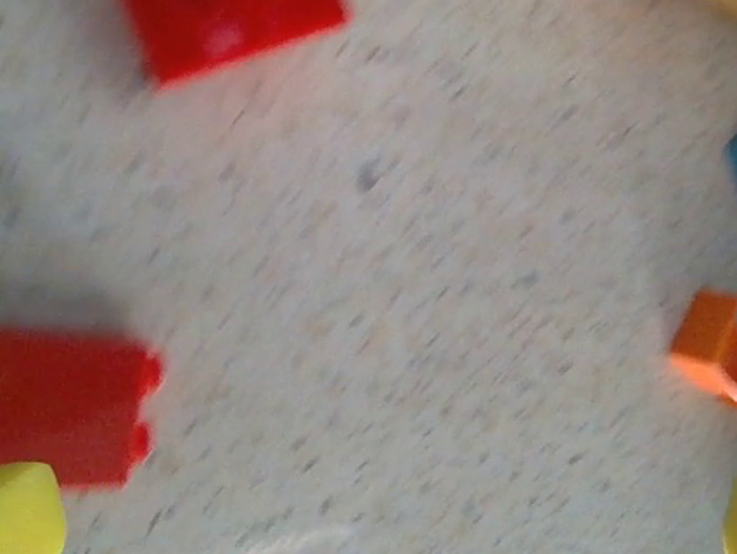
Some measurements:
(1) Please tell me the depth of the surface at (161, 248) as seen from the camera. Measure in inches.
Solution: 6.3 in
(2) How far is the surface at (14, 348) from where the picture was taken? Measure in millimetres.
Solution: 132 mm
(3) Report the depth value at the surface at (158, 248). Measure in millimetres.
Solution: 159 mm
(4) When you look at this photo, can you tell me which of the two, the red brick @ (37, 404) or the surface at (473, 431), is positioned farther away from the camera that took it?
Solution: the surface at (473, 431)
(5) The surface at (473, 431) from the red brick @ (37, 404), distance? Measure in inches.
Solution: 5.2 in
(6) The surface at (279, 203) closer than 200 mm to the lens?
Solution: yes
